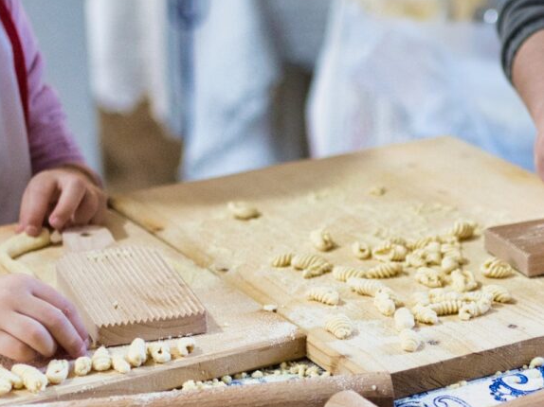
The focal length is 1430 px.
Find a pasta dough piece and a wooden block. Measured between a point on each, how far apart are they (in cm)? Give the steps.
Pasta dough piece: at (20, 249), depth ~ 113.3 cm
Wooden block: at (129, 294), depth ~ 98.8 cm
Difference in the image plane ~ 9.5 cm
Depth difference = 113.3 - 98.8 = 14.5 cm
Distance = sqrt(difference in the image plane**2 + depth difference**2) = sqrt(9.5**2 + 14.5**2) = 17.3 cm
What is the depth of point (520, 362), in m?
0.934
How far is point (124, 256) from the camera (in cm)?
105.1
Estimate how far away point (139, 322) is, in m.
0.950
